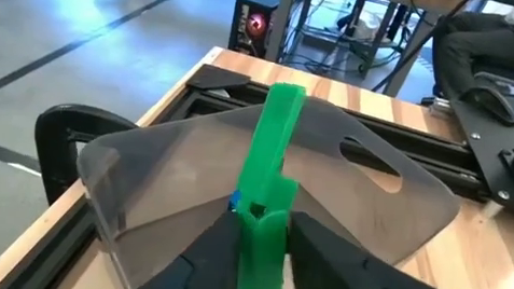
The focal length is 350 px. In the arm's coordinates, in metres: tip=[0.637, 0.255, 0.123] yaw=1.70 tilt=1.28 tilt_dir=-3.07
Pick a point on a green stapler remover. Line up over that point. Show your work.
Green stapler remover: at (266, 210)
Where the gripper would land: (266, 226)
Gap right in the image ≈ -0.002 m
Gap up in the image ≈ -0.003 m
Image right, in the arm's axes = (cos(yaw), sin(yaw)) = (cos(1.70), sin(1.70)) = (-0.129, 0.992)
Image up, in the arm's axes = (-sin(yaw), cos(yaw)) = (-0.992, -0.129)
Move = gap right * image right + gap up * image up = -0.002 * (-0.129, 0.992) + (-0.003) * (-0.992, -0.129) = (0.003, -0.002) m
Goal = tip + move = (0.637, 0.255) + (0.003, -0.002) = (0.640, 0.253) m
Length of the move = sqrt(0.003^2 + (-0.002)^2) = 0.004 m
Lined up before moving (within 0.02 m)? 0.004 < 0.02, so yes
